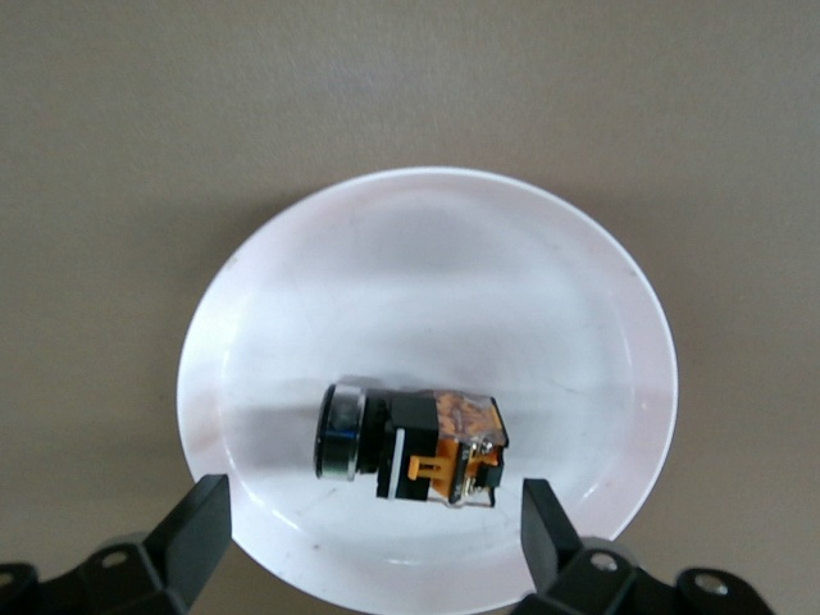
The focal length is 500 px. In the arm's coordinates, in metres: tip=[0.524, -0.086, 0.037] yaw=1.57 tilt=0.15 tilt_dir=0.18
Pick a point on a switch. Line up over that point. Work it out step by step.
Switch: at (413, 443)
Going straight down, the gripper lands at: (380, 479)
Offset right in the image ≈ 0.011 m
Offset up in the image ≈ 0.013 m
Image right, in the arm's axes = (cos(yaw), sin(yaw)) = (cos(1.57), sin(1.57)) = (0.001, 1.000)
Image up, in the arm's axes = (-sin(yaw), cos(yaw)) = (-1.000, 0.001)
Move = offset right × image right + offset up × image up = 0.011 × (0.001, 1.000) + 0.013 × (-1.000, 0.001) = (-0.013, 0.011) m
Goal = tip + move = (0.524, -0.086) + (-0.013, 0.011) = (0.511, -0.075) m
Length of the move = √((-0.013)² + 0.011²) = 0.017 m
Lined up before the move (within 0.02 m)? 0.017 < 0.02, so yes
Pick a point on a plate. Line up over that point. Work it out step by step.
Plate: at (514, 296)
Going straight down, the gripper lands at: (380, 479)
Offset right in the image ≈ 0.051 m
Offset up in the image ≈ 0.056 m
Image right, in the arm's axes = (cos(yaw), sin(yaw)) = (cos(1.57), sin(1.57)) = (0.001, 1.000)
Image up, in the arm's axes = (-sin(yaw), cos(yaw)) = (-1.000, 0.001)
Move = offset right × image right + offset up × image up = 0.051 × (0.001, 1.000) + 0.056 × (-1.000, 0.001) = (-0.056, 0.051) m
Goal = tip + move = (0.524, -0.086) + (-0.056, 0.051) = (0.468, -0.035) m
Length of the move = √((-0.056)² + 0.051²) = 0.076 m
Lined up before the move (within 0.02 m)? 0.076 ≥ 0.02, so no
